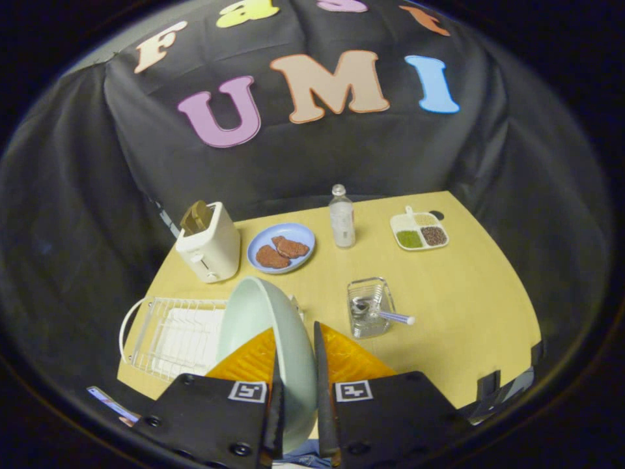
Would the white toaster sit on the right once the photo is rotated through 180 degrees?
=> yes
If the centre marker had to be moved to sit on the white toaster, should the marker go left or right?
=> left
